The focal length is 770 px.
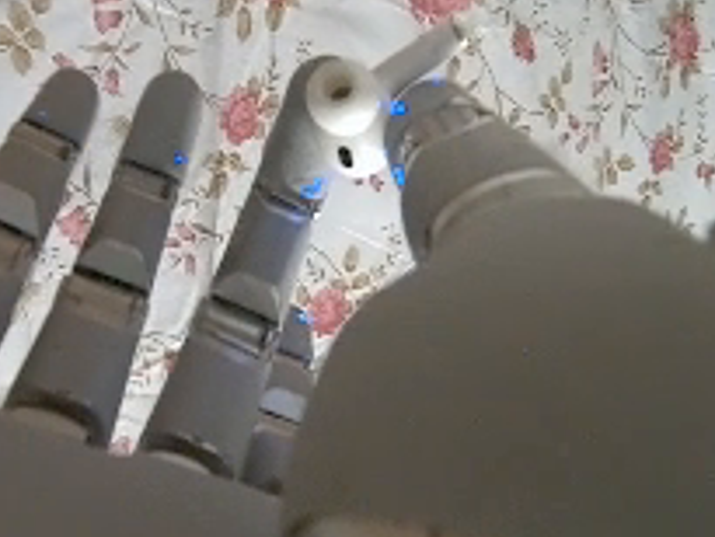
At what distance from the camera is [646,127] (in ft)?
3.328

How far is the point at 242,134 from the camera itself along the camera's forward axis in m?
0.710

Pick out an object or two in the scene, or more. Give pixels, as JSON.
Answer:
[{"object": "small white AirPod", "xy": [343, 116]}]

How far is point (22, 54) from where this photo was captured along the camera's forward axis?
1.957 ft

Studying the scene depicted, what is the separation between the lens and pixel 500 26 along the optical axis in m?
0.857

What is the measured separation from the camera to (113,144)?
653mm

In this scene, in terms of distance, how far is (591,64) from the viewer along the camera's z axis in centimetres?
94.6

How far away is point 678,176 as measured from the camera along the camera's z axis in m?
1.056
